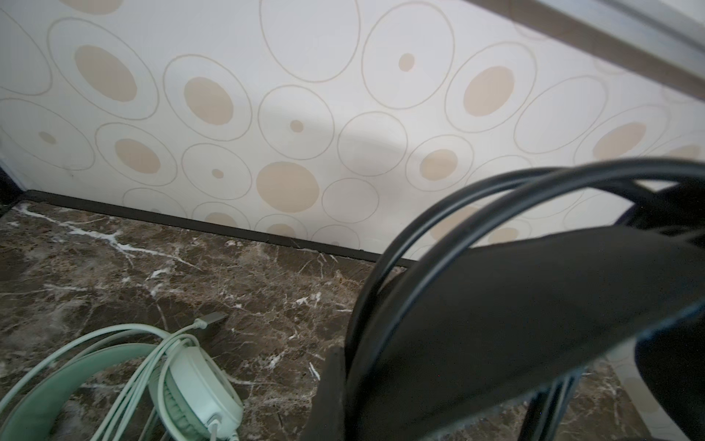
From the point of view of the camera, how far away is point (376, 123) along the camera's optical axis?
0.337 metres

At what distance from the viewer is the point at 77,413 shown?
0.873 ft

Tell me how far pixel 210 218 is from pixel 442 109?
42.6 centimetres

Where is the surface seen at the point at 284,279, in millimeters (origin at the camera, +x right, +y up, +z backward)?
(-112, -95, -423)

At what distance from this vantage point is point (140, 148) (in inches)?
14.18

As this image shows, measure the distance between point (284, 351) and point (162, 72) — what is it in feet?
1.213

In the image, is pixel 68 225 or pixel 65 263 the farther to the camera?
pixel 68 225

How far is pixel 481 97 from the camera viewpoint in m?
0.311

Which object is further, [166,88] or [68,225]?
[68,225]

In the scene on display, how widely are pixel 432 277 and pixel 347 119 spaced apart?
0.304 m

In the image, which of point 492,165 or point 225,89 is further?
point 492,165

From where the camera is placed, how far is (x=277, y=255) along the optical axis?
1.465 feet

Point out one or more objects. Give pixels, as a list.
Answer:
- whitish-green cable [142,382]

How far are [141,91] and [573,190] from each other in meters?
0.422

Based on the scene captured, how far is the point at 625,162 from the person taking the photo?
6.1cm

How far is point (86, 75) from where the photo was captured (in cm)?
29.0

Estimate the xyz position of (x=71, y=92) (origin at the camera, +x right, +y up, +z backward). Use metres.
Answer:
(-0.343, 0.147, -0.303)

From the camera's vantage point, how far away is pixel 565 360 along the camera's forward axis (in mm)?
53
